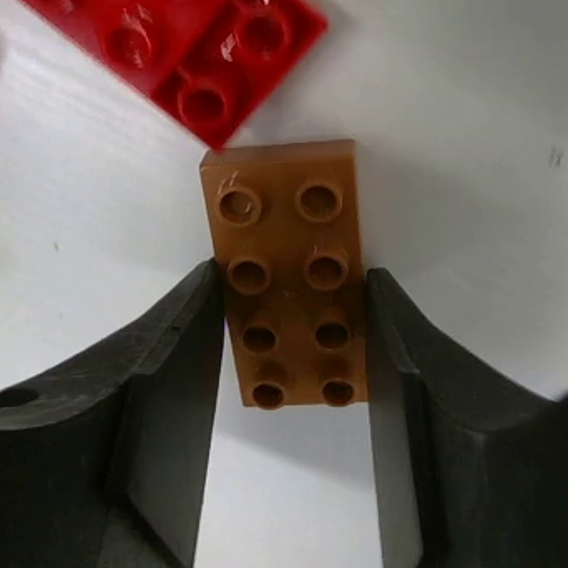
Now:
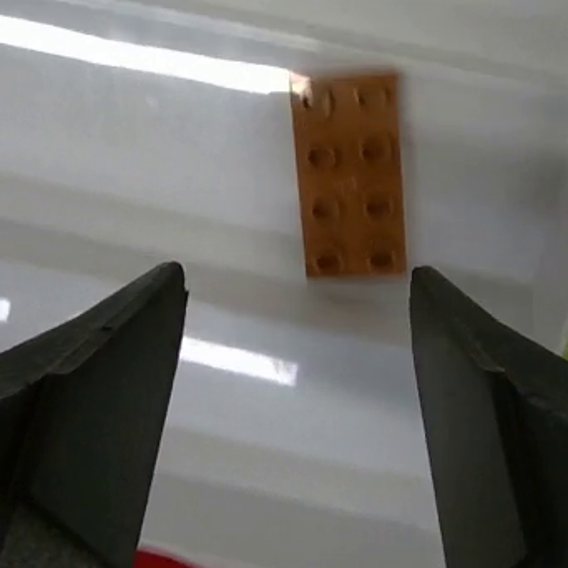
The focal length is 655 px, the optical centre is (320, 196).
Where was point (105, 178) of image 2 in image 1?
out of view
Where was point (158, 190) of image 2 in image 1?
out of view
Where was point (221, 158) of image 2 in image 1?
out of view
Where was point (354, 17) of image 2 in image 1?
out of view
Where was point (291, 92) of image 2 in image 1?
out of view
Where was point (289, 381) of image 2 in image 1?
out of view
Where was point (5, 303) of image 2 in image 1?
out of view
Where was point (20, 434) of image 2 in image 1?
on the gripper
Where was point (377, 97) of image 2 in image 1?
out of view
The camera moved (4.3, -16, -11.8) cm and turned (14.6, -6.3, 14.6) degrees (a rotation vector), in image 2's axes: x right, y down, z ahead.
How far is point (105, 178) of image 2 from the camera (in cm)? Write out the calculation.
Match in image 1: out of view, so can't triangulate
Depth ≈ 21.3 cm
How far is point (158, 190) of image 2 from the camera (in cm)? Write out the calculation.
Match in image 1: out of view, so can't triangulate
Depth ≈ 21.2 cm
